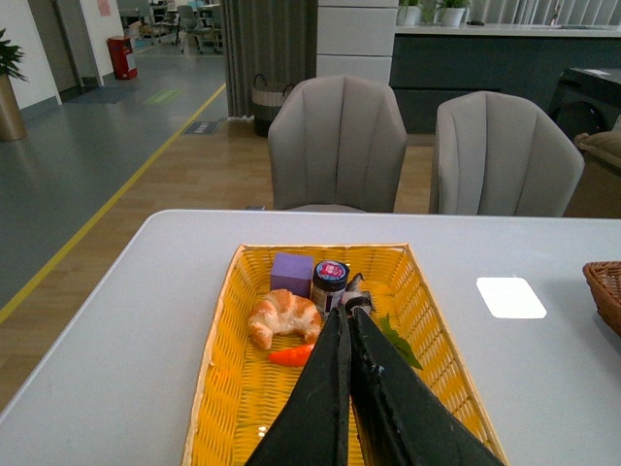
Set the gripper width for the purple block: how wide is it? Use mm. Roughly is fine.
~57 millimetres

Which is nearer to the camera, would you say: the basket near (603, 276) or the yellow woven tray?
the yellow woven tray

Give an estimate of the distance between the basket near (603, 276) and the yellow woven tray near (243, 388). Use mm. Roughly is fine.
~559 millimetres

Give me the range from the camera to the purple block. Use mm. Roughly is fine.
~548 millimetres

